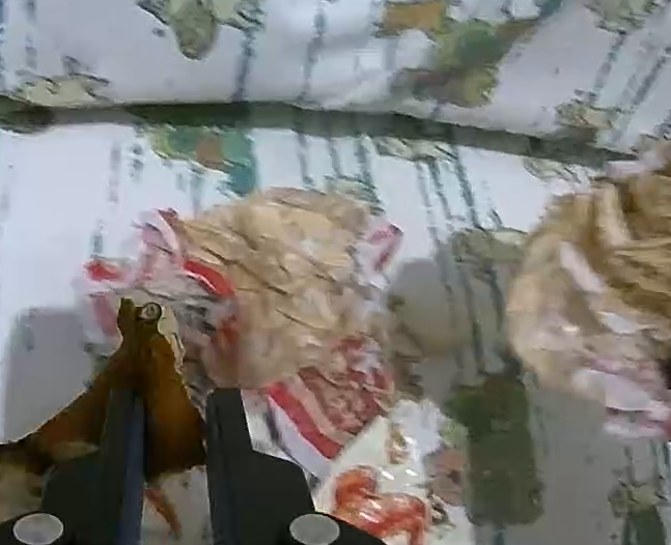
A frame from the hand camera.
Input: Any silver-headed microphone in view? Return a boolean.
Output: False
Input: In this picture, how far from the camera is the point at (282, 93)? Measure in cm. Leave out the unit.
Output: 29.2
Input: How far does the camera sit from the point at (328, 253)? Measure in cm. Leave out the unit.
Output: 23.1
